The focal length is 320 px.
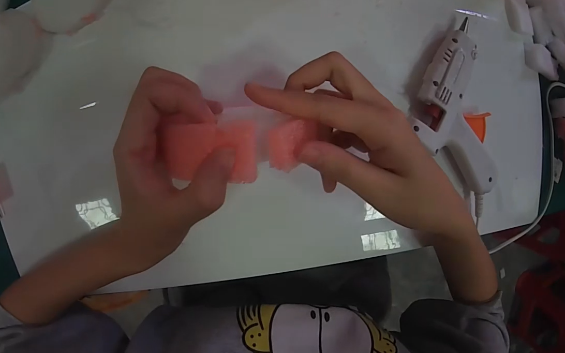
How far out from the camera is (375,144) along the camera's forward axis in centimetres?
16.1

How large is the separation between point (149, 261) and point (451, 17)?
13.21 inches

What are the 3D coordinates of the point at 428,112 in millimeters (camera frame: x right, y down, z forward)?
(123, -57, 247)

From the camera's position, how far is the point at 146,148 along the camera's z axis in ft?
0.51

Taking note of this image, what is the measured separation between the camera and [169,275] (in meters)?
0.26

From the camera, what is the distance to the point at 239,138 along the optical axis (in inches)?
5.89

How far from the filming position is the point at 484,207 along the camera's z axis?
28.5cm

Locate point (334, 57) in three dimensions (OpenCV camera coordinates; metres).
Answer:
(0.031, -0.070, 0.177)

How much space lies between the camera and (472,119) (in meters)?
0.25

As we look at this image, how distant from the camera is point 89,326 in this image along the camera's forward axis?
0.806 ft

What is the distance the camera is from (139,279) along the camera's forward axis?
0.26 metres

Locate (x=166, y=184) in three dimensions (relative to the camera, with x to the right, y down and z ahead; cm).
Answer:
(-6.3, 0.3, 16.5)

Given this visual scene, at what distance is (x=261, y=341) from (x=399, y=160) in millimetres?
191

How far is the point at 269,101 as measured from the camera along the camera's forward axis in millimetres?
166
